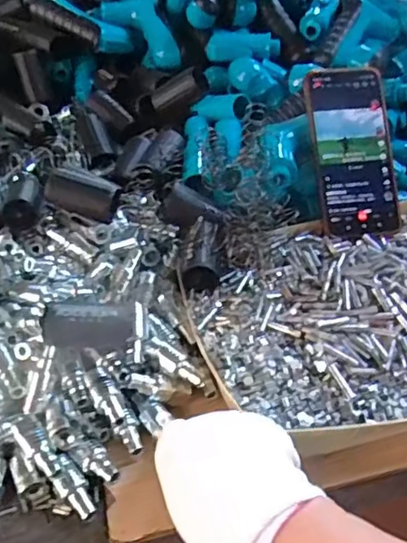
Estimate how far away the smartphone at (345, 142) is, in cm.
54.7
